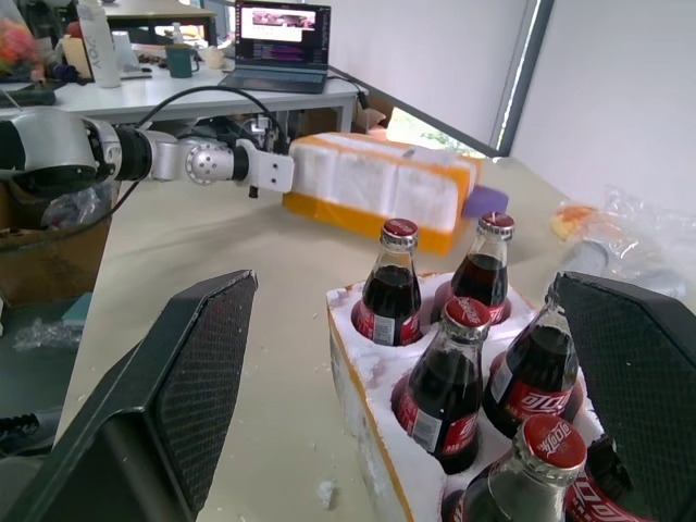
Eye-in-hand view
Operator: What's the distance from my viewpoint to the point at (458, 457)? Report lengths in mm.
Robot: Roughly 284 millimeters from the viewpoint.
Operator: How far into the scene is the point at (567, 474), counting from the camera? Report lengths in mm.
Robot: It's roughly 178 millimeters from the lens.
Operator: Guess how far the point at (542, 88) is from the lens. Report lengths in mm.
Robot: It's 886 millimeters away.
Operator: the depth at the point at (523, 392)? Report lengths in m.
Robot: Close to 0.289 meters.
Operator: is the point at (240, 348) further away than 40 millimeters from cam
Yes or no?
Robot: Yes
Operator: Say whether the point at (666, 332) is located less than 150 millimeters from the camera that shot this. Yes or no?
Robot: Yes
